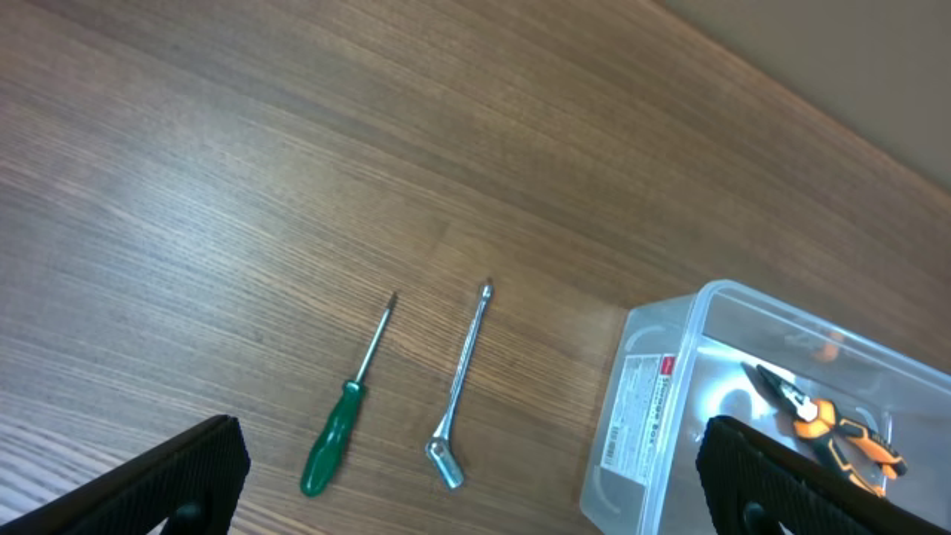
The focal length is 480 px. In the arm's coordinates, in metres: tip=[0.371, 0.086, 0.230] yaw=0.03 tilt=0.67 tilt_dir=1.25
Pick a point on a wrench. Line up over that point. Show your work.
Wrench: pixel (437, 446)
Going straight down, the gripper lands at: (382, 374)
Gap right in the image ≈ 0.039 m
Gap up in the image ≈ -0.048 m
Image right, in the arm's axes = (cos(yaw), sin(yaw)) = (cos(0.03), sin(0.03)) = (1.000, 0.030)
Image up, in the arm's axes = (-sin(yaw), cos(yaw)) = (-0.030, 1.000)
Move = gap right × image right + gap up × image up = 0.039 × (1.000, 0.030) + (-0.048) × (-0.030, 1.000) = (0.040, -0.047) m
Goal = tip + move = (0.371, 0.086) + (0.040, -0.047) = (0.411, 0.039) m
Length of the move = √(0.040² + (-0.047)²) = 0.062 m
Lined up to begin with (within 0.02 m)? 0.062 ≥ 0.02, so no
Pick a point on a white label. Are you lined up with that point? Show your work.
White label: pixel (639, 400)
Going straight down, the gripper lands at: (382, 374)
Gap right in the image ≈ 0.163 m
Gap up in the image ≈ -0.015 m
Image right, in the arm's axes = (cos(yaw), sin(yaw)) = (cos(0.03), sin(0.03)) = (1.000, 0.030)
Image up, in the arm's axes = (-sin(yaw), cos(yaw)) = (-0.030, 1.000)
Move = gap right × image right + gap up × image up = 0.163 × (1.000, 0.030) + (-0.015) × (-0.030, 1.000) = (0.163, -0.010) m
Goal = tip + move = (0.371, 0.086) + (0.163, -0.010) = (0.534, 0.076) m
Length of the move = √(0.163² + (-0.010)²) = 0.163 m
Lined up (within 0.02 m)? 0.163 ≥ 0.02, so no
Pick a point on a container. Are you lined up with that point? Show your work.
Container: pixel (651, 428)
Going straight down, the gripper lands at: (382, 374)
Gap right in the image ≈ 0.154 m
Gap up in the image ≈ -0.030 m
Image right, in the arm's axes = (cos(yaw), sin(yaw)) = (cos(0.03), sin(0.03)) = (1.000, 0.030)
Image up, in the arm's axes = (-sin(yaw), cos(yaw)) = (-0.030, 1.000)
Move = gap right × image right + gap up × image up = 0.154 × (1.000, 0.030) + (-0.030) × (-0.030, 1.000) = (0.155, -0.025) m
Goal = tip + move = (0.371, 0.086) + (0.155, -0.025) = (0.526, 0.061) m
Length of the move = √(0.155² + (-0.025)²) = 0.157 m
Lined up (within 0.02 m)? 0.157 ≥ 0.02, so no
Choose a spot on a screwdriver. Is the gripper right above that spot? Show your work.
Screwdriver: pixel (329, 448)
Going straight down, the gripper lands at: (382, 374)
Gap right in the image ≈ -0.032 m
Gap up in the image ≈ -0.045 m
Image right, in the arm's axes = (cos(yaw), sin(yaw)) = (cos(0.03), sin(0.03)) = (1.000, 0.030)
Image up, in the arm's axes = (-sin(yaw), cos(yaw)) = (-0.030, 1.000)
Move = gap right × image right + gap up × image up = -0.032 × (1.000, 0.030) + (-0.045) × (-0.030, 1.000) = (-0.031, -0.046) m
Goal = tip + move = (0.371, 0.086) + (-0.031, -0.046) = (0.340, 0.040) m
Length of the move = √((-0.031)² + (-0.046)²) = 0.055 m
Lined up (within 0.02 m)? 0.055 ≥ 0.02, so no
